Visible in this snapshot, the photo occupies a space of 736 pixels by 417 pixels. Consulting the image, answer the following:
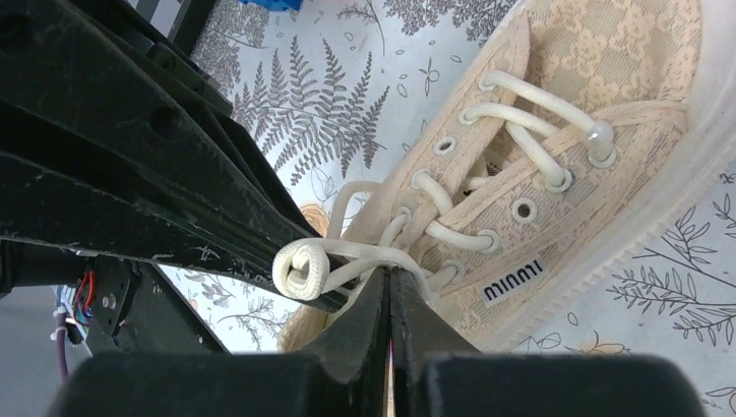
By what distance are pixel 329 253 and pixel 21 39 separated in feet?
0.285

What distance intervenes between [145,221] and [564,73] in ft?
0.507

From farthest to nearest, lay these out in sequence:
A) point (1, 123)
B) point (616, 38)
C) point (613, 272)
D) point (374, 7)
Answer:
point (374, 7) → point (613, 272) → point (616, 38) → point (1, 123)

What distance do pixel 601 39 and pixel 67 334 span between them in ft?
1.879

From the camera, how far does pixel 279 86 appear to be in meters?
0.321

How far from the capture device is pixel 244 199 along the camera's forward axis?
0.413 ft

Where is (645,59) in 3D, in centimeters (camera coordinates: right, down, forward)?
(9.6, -5.2, 14.8)

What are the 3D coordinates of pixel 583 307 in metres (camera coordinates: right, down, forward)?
(0.094, 0.043, 0.186)

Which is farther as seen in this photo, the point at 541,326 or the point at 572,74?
the point at 541,326

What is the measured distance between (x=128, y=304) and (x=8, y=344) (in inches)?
13.10

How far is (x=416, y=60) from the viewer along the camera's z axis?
0.252 meters

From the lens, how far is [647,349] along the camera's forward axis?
170mm

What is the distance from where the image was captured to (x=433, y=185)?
0.149 meters

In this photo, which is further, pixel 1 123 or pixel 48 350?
pixel 48 350

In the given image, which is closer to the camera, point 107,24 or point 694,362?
point 107,24

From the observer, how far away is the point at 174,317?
1.223 ft

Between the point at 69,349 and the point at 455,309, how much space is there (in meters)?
0.498

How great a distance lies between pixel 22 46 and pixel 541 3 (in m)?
0.157

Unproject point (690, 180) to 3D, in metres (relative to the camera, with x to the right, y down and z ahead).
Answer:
(0.111, -0.010, 0.144)

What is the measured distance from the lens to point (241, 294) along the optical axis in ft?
1.065

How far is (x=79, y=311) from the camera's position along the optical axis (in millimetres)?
473

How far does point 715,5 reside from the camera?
12.7cm

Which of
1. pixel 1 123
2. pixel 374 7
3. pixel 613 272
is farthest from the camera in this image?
pixel 374 7
